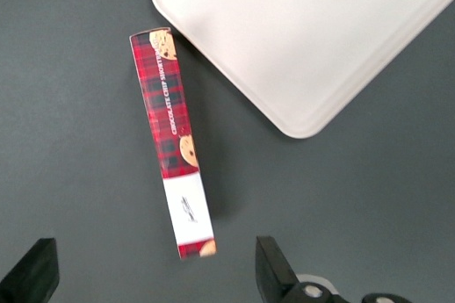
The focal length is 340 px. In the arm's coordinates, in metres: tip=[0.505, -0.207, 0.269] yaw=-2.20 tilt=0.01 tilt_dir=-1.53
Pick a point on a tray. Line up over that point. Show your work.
Tray: at (300, 3)
Going straight down, the gripper lands at: (164, 154)
Offset right in the image ~ 0.158 m
Offset up in the image ~ 0.157 m
Image right, in the arm's axes = (cos(yaw), sin(yaw)) = (cos(-2.20), sin(-2.20)) = (-0.589, -0.808)
Image up, in the arm's axes = (-sin(yaw), cos(yaw)) = (0.808, -0.589)
Move = offset right * image right + offset up * image up = 0.158 * (-0.589, -0.808) + 0.157 * (0.808, -0.589) = (0.034, -0.220) m
Target = tip + move = (0.505, -0.207) + (0.034, -0.220) = (0.539, -0.427) m
Distance to move = sqrt(0.034**2 + (-0.220)**2) = 0.223 m
Lined up to begin with (within 0.02 m)? 0.223 >= 0.02, so no
